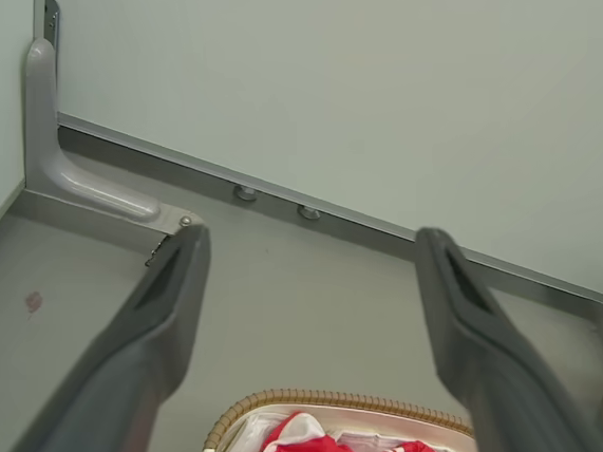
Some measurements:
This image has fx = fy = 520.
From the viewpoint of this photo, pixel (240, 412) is 41.2 cm away.
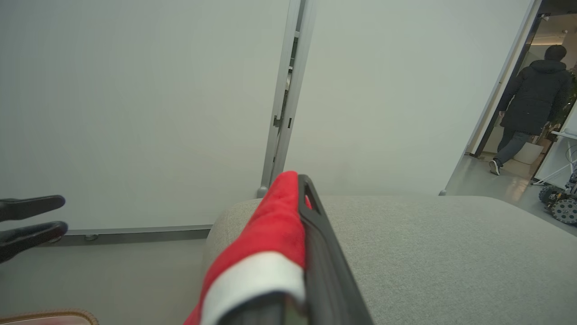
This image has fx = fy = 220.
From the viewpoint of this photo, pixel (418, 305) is 30.5 cm away.
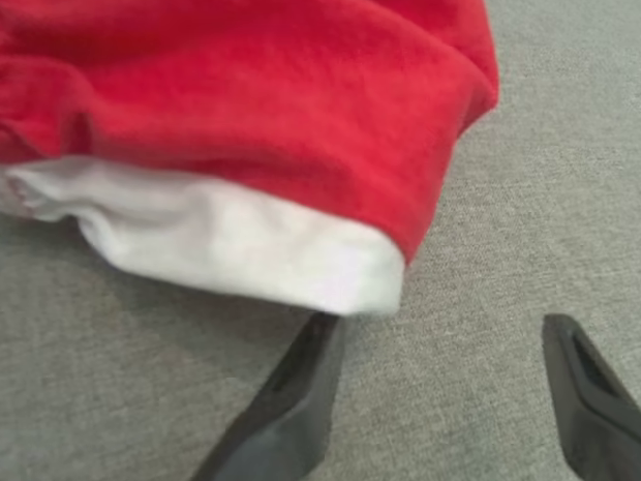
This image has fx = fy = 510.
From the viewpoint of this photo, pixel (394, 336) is 13.5 cm away.
